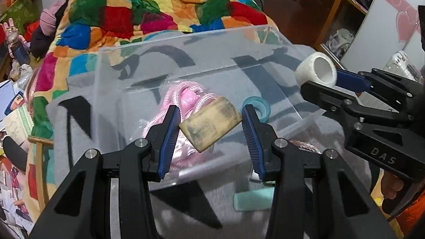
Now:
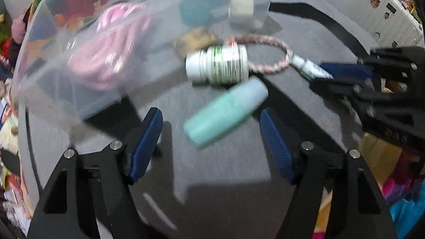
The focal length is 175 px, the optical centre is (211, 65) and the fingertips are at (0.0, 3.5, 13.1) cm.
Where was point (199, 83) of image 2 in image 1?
[256, 180]
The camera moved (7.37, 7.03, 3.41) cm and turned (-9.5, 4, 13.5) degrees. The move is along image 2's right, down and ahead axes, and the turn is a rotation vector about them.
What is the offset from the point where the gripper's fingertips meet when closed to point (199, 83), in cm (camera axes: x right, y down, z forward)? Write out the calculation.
In image 1: (256, 180)
Lens distortion: too large to triangulate
Depth by eye ≈ 15.3 cm
Right of the camera = (x − centre x) × depth / focal length = (199 − 211) × 15.3 / 175 = -1.0 cm
Down from the camera = (y − centre y) × depth / focal length = (83 − 65) × 15.3 / 175 = 1.6 cm
Offset = (right, down, depth) − fingertips = (-1.0, 1.6, 15.3) − (0.0, 3.5, 13.1) = (-1.0, -1.9, 2.2) cm
Would closing now pinch that exact spot? no
